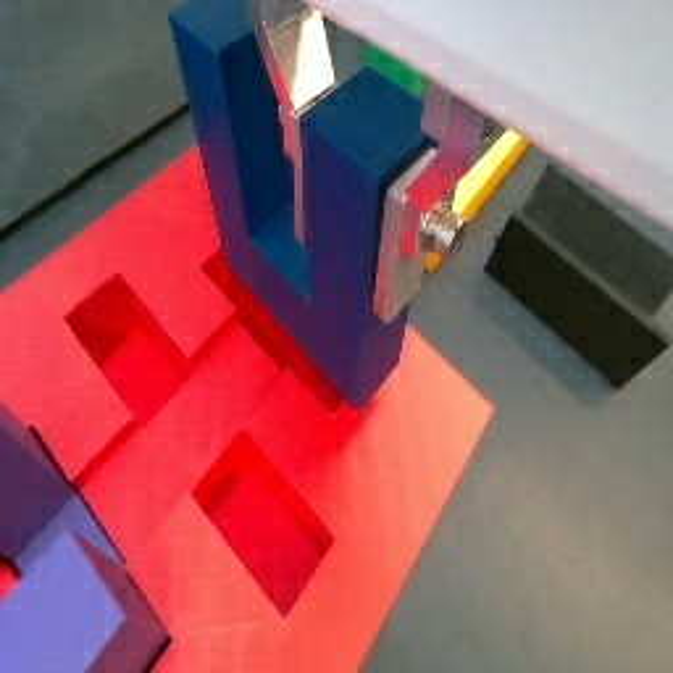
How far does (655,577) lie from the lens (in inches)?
9.84

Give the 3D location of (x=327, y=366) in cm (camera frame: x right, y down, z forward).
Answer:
(-0.1, 1.0, 19.2)

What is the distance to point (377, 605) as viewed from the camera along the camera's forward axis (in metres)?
0.18

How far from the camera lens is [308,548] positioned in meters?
0.23

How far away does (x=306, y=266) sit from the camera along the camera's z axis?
7.40 inches

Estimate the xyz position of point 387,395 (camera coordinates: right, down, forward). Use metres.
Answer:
(0.032, 0.023, 0.220)

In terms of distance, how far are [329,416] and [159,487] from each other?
0.09m

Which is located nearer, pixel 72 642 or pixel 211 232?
pixel 72 642

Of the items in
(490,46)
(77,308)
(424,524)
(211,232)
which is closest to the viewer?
(490,46)

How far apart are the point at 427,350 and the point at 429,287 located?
0.10 metres

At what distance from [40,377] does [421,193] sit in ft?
0.65

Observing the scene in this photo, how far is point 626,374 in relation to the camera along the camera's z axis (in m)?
0.29

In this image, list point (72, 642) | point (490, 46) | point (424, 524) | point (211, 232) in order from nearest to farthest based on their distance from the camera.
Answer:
point (490, 46) → point (72, 642) → point (424, 524) → point (211, 232)

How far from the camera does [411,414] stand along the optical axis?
217 mm

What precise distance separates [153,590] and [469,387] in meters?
0.17

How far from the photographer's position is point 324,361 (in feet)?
0.63

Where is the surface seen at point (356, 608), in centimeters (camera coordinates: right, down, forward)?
(1.2, 8.8, 17.8)

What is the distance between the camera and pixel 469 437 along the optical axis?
0.21m

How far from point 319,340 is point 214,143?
0.08 m

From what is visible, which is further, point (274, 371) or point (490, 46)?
point (274, 371)

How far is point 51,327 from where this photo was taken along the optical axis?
21.5 centimetres

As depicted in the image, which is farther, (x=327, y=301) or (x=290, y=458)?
(x=290, y=458)

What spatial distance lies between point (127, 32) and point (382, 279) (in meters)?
0.32
